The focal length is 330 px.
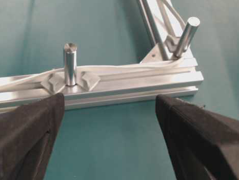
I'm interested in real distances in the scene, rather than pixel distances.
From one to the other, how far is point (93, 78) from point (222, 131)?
23.3cm

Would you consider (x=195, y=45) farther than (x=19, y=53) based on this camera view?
Yes

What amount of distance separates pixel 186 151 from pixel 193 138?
0.02 m

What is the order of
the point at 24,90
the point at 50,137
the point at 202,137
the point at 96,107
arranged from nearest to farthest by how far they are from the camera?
the point at 202,137 → the point at 50,137 → the point at 24,90 → the point at 96,107

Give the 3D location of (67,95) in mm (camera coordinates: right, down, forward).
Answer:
(-51, 5, 319)

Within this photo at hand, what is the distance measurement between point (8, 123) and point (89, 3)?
1.160 feet

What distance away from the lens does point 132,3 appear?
44.9 centimetres

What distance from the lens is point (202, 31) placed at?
16.88 inches

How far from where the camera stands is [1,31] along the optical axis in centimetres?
39.5

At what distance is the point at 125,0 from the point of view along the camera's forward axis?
451 millimetres

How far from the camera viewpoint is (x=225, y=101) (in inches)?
14.61

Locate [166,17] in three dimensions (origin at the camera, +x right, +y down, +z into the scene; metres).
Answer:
(0.057, -0.088, 0.400)

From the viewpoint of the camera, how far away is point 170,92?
1.171 ft

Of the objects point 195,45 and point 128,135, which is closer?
point 128,135

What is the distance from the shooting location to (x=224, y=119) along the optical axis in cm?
11.7

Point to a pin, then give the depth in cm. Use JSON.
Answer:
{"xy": [70, 64], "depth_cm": 29.5}

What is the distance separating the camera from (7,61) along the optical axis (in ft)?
1.21

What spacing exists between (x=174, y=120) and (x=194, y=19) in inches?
8.10
